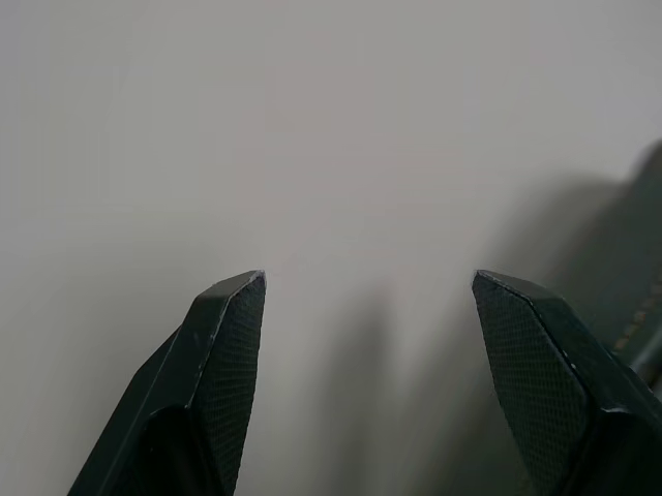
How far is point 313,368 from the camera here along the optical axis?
0.441ft

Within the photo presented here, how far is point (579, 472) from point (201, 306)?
6.6 centimetres

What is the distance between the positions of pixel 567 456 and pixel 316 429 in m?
0.08

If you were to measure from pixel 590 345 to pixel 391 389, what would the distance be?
0.246 feet

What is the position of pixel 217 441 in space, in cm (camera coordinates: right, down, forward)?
(-1.8, 3.1, 6.5)

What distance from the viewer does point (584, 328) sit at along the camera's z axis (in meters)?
0.07

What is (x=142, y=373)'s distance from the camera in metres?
0.06

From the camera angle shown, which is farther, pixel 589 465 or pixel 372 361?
pixel 372 361

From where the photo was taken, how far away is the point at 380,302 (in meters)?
0.14

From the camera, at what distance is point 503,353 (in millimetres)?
84

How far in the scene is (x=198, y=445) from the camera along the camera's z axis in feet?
0.20

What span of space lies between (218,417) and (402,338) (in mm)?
80

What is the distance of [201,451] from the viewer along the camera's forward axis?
0.200ft

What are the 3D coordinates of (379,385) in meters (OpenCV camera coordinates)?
(0.015, 0.044, 0.131)

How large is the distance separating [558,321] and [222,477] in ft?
0.20

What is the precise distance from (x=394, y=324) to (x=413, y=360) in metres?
0.01

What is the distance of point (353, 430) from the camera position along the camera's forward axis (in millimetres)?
128

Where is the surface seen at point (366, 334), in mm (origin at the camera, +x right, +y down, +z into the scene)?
(12, 29, 136)

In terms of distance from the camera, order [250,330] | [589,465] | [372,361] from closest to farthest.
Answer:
[589,465], [250,330], [372,361]

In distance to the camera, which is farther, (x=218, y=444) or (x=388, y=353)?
(x=388, y=353)

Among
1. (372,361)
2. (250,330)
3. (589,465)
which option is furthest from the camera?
(372,361)

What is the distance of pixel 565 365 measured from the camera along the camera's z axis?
6.3 cm

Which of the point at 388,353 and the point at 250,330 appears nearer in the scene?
the point at 250,330
